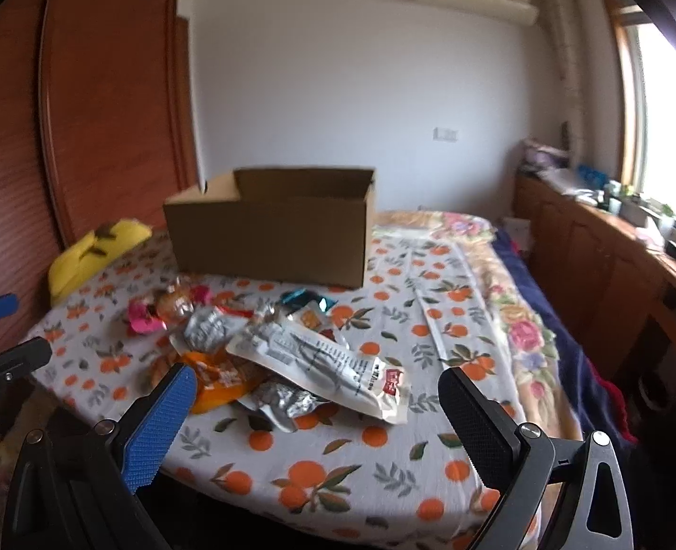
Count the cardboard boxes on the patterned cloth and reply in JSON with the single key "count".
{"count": 1}
Find the depth of the orange packet near (221, 381). (in cm)
23.4
From where this photo was taken, how far away is point (221, 319)? (in cm)
28.9
Kindly provide the distance between the floral blanket near (525, 327) and the long white packet near (321, 366). (in cm)
71.0
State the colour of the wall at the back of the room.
White
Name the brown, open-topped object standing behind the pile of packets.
It is a cardboard box.
